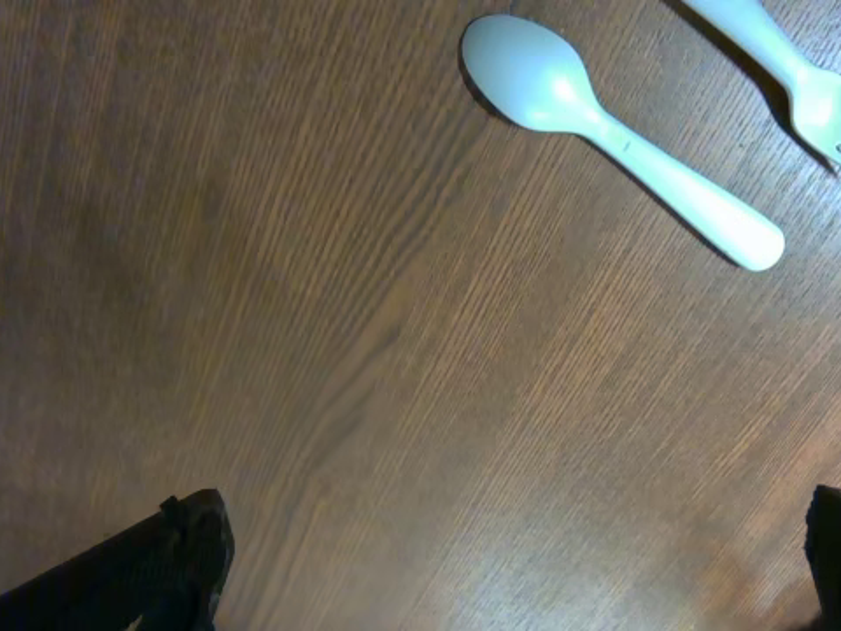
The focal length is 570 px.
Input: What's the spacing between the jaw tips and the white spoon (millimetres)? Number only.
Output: 169
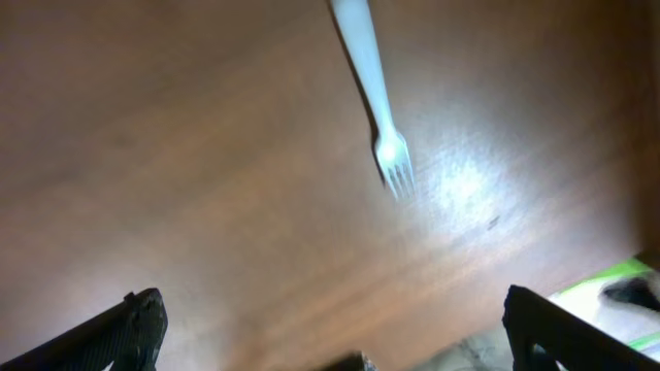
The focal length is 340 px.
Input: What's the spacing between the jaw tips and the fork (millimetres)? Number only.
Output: 184
